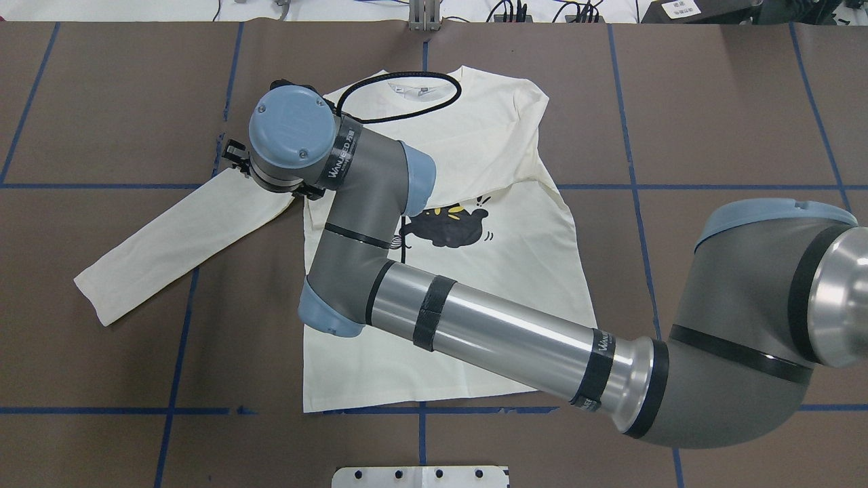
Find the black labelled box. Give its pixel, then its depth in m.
(662, 11), 1.113 m
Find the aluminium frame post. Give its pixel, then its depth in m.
(423, 15), 0.991 m
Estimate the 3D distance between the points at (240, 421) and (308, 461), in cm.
12.6
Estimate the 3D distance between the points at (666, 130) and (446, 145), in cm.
44.0
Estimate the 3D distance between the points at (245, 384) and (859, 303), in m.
0.770
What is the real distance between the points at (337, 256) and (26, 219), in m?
0.742
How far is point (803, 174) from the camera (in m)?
0.924
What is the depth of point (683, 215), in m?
0.888
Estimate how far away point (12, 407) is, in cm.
74.9
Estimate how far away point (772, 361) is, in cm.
38.9
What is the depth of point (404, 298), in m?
0.471
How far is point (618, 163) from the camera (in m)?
0.927
